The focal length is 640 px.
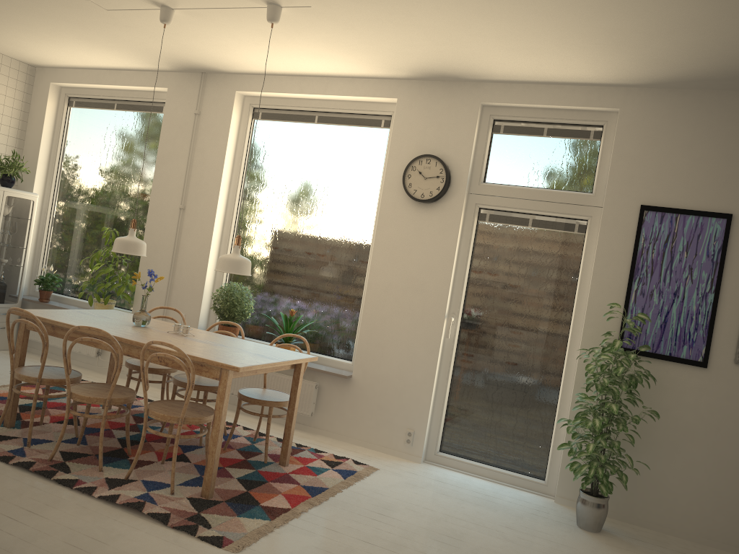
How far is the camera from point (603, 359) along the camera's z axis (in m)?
4.00

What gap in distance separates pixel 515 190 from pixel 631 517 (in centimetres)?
237

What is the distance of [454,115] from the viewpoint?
4.87m

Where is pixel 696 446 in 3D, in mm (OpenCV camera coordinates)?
(2093, 1119, 4101)

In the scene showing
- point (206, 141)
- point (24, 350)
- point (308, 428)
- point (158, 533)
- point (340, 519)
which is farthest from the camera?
point (206, 141)

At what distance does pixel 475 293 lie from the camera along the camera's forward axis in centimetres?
484

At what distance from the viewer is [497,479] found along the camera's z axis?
4.66m

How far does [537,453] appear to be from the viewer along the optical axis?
4.60 m

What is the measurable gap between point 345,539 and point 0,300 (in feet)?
15.4

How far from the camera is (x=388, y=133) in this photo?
5.26 metres

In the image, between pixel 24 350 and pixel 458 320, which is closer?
pixel 24 350

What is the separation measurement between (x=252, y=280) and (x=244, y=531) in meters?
2.85

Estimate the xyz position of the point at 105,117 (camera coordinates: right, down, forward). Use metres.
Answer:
(-2.68, -1.58, 6.51)

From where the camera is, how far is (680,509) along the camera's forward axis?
4.11 metres

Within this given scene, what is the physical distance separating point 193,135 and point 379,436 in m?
3.16

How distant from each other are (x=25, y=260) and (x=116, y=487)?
3.86 m

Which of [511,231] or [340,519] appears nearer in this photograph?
[340,519]

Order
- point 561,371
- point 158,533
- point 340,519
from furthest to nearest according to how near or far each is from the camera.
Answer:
point 561,371 → point 340,519 → point 158,533

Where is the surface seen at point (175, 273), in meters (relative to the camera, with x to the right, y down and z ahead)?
(-1.77, 0.01, 5.82)

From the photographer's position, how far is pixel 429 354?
15.9 ft

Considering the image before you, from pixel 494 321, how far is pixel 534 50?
75.4 inches

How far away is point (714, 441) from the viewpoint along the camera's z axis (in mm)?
4062

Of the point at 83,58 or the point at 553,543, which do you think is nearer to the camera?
the point at 553,543
